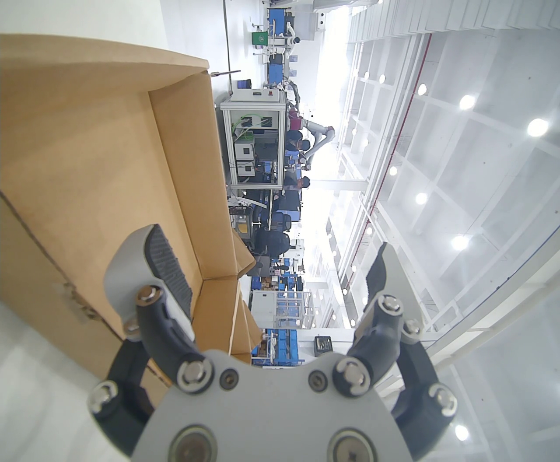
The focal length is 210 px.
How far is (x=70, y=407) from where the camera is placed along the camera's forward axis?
0.120 m

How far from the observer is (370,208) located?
4.051 metres

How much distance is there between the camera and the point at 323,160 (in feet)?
16.424

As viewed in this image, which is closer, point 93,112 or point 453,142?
point 93,112

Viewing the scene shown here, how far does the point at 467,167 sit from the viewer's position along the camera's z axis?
221.5 cm

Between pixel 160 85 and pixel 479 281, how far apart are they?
9.663ft

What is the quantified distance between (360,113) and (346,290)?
402.8cm

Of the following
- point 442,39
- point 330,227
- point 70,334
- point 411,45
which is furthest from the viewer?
point 330,227

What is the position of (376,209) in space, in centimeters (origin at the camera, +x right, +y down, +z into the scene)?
(197.7, -46.7, 397.2)

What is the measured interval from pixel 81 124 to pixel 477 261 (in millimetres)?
3078

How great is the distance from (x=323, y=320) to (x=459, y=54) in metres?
5.554

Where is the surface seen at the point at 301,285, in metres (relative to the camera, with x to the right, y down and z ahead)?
(0.741, 1.318, 5.341)

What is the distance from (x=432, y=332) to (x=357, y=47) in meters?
5.474

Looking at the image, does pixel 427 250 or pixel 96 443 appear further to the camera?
pixel 427 250

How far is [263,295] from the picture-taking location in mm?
6538

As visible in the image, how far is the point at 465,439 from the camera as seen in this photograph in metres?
1.971

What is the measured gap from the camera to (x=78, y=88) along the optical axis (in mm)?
96

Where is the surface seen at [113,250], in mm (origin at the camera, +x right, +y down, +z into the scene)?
(-129, 14, 165)

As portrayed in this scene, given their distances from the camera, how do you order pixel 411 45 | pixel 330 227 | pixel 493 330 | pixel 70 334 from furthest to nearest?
pixel 330 227 → pixel 411 45 → pixel 493 330 → pixel 70 334

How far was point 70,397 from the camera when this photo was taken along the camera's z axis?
12.1 cm

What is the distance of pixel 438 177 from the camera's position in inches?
103.62

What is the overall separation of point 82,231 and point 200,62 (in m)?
0.167

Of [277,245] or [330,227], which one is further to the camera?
[330,227]
